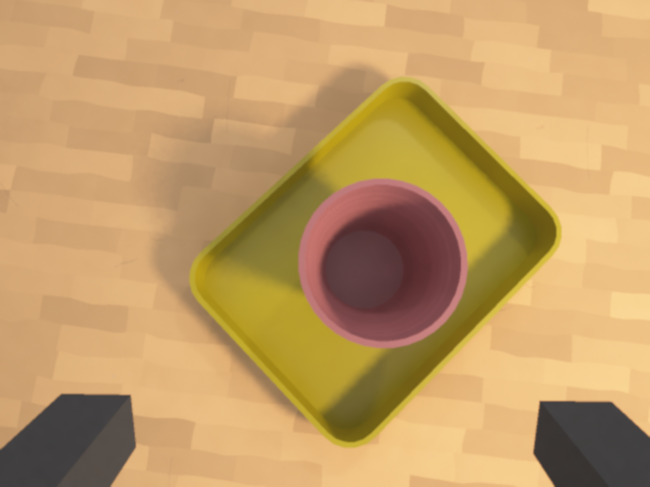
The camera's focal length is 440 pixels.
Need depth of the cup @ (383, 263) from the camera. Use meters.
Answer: approximately 0.274 meters
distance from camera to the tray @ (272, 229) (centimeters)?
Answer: approximately 27.8 centimeters
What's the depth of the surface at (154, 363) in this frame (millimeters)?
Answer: approximately 270 millimeters
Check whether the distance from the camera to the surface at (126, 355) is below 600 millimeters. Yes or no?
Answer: yes
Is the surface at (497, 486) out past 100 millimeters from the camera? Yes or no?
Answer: yes
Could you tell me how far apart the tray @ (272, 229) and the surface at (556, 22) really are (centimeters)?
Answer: approximately 24.2 centimeters
